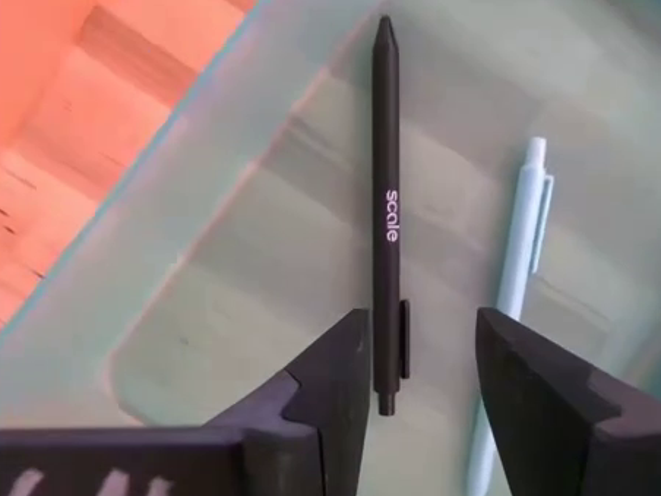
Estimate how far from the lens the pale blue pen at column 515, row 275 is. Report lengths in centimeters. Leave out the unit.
17.4

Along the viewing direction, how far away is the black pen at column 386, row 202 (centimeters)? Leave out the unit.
17.3

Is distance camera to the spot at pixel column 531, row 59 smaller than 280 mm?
yes

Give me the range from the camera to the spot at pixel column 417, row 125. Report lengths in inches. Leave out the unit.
7.1

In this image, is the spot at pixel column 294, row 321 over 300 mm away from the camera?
no

